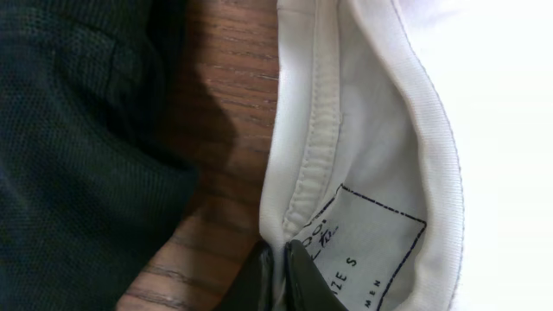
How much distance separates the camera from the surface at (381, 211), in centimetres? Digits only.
9.7
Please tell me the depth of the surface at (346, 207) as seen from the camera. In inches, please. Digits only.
3.8
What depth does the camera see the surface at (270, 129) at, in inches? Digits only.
4.1
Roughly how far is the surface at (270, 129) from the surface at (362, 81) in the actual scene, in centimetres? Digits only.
3.9
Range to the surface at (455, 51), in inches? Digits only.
4.0
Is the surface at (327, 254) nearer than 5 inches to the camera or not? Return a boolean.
true
